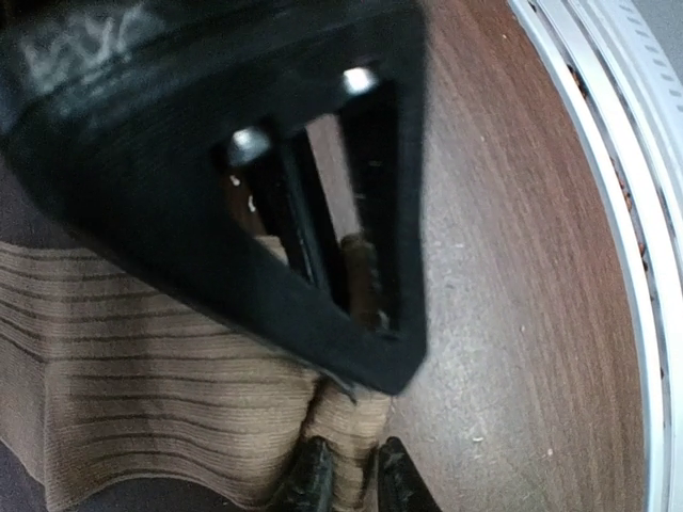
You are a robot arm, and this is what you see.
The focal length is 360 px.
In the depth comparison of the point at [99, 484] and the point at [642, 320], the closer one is the point at [99, 484].
